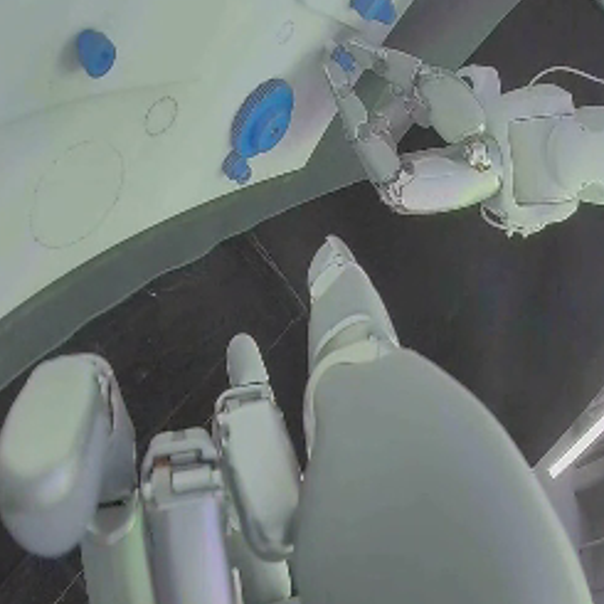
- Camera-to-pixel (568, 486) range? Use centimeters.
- 195.2cm
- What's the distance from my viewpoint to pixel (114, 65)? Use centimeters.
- 14.3cm
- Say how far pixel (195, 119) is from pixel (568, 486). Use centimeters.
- 309.2cm
